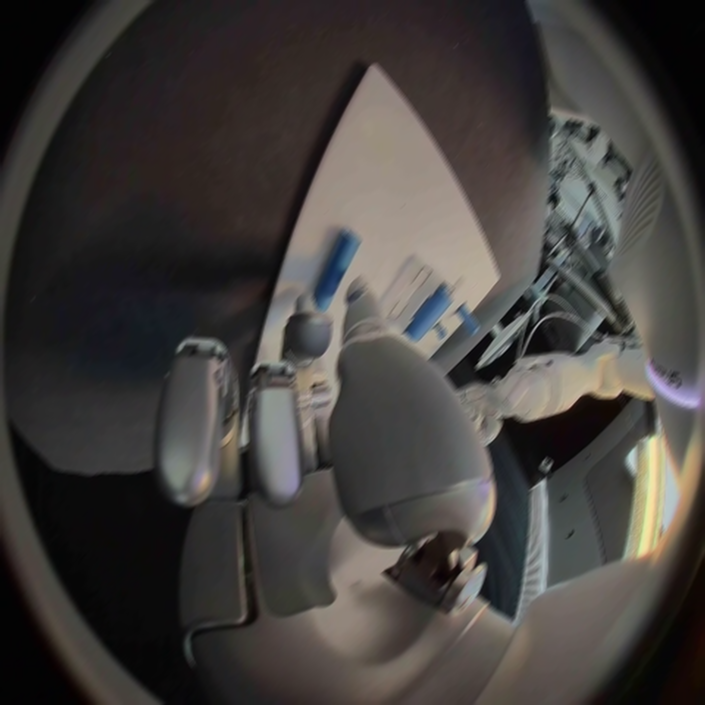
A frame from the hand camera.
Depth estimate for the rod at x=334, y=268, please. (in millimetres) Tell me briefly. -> About 122 millimetres.
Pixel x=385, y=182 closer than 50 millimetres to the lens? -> no
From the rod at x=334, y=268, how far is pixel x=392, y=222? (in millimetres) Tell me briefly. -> 55 millimetres
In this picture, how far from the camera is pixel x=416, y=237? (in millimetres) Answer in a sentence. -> I'd estimate 152 millimetres.
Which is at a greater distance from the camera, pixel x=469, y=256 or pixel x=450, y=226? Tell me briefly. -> Pixel x=469, y=256.
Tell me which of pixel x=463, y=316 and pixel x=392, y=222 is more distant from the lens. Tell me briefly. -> Probably pixel x=463, y=316.
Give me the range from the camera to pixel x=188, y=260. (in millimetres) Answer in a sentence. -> Its depth is about 88 millimetres.
